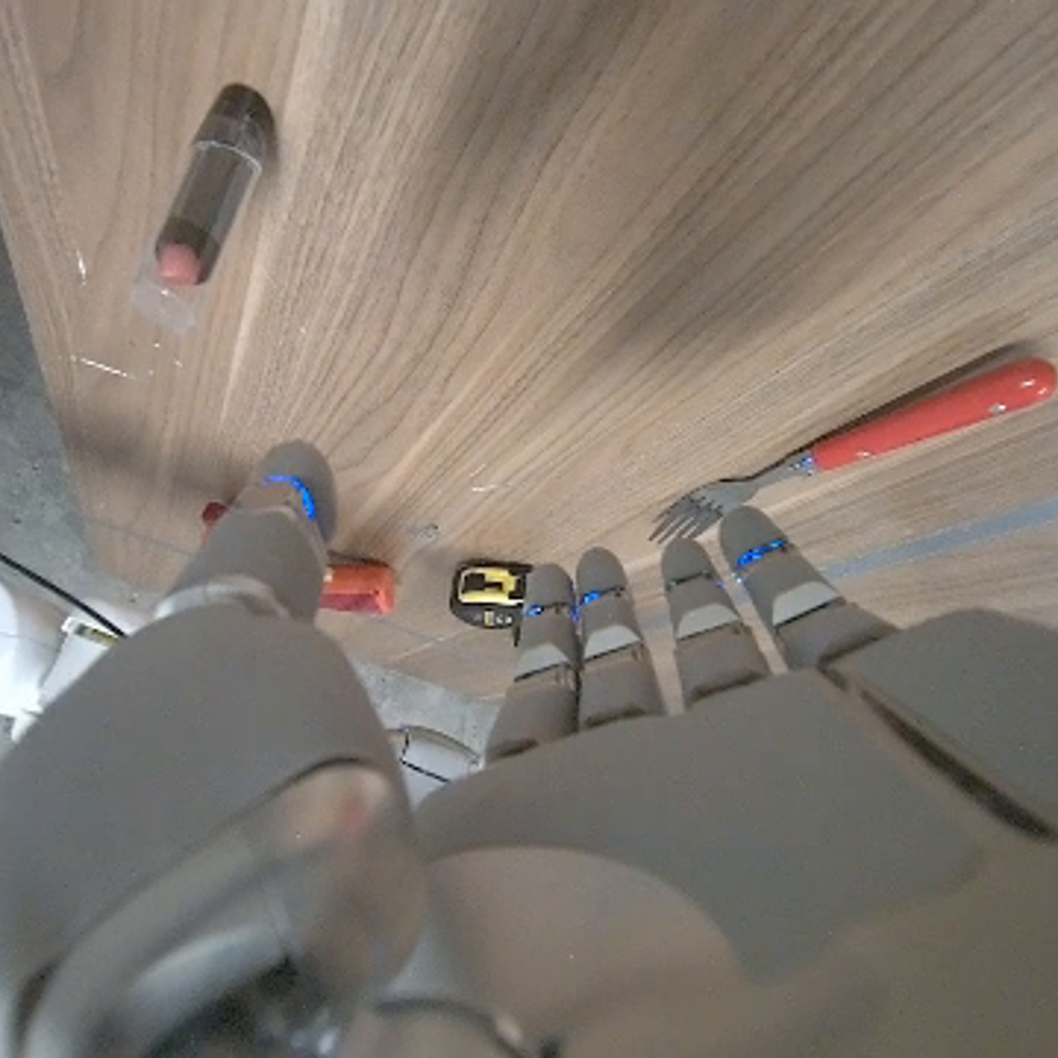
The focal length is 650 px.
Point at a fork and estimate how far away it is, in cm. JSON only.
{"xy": [1015, 386], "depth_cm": 21.8}
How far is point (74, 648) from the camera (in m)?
0.36
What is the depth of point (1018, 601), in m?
0.38
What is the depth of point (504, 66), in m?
0.18
